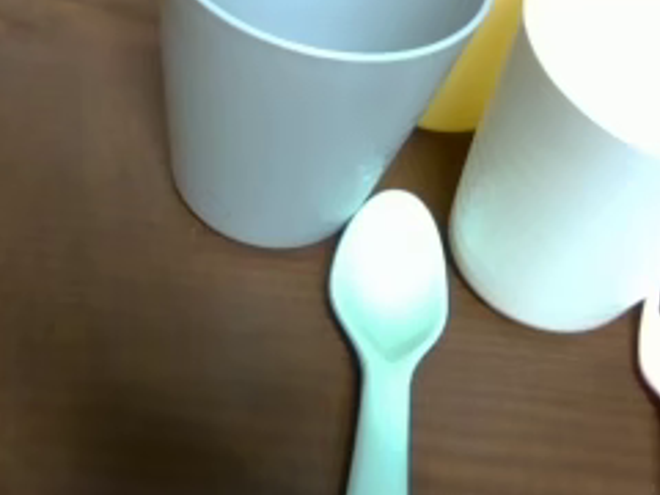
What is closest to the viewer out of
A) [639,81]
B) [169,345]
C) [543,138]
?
[543,138]

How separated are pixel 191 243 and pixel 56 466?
2.93 inches

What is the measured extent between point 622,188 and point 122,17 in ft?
0.578

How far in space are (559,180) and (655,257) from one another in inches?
1.35

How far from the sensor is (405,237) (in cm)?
25.4

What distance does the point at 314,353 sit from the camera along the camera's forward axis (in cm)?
23.8

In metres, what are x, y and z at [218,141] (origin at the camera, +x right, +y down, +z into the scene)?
(-0.028, -0.026, 0.220)

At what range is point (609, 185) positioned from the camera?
0.202 m

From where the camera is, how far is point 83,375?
0.218 metres

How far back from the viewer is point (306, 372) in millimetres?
234

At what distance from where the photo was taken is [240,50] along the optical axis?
189 mm

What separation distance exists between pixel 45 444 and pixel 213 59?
0.321 feet

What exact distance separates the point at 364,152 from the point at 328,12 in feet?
0.177

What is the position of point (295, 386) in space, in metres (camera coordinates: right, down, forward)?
(-0.010, 0.036, 0.230)

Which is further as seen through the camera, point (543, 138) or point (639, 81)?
point (639, 81)

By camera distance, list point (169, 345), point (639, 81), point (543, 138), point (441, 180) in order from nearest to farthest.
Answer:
point (543, 138) < point (169, 345) < point (639, 81) < point (441, 180)

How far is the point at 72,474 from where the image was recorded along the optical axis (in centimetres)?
20.3

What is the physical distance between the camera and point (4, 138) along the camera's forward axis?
0.841ft

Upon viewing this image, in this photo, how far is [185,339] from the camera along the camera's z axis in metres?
0.231

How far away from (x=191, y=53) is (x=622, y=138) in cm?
9.4

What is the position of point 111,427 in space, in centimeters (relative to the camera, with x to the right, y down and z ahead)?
(-5.4, 4.4, 21.2)

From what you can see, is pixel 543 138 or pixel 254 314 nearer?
pixel 543 138
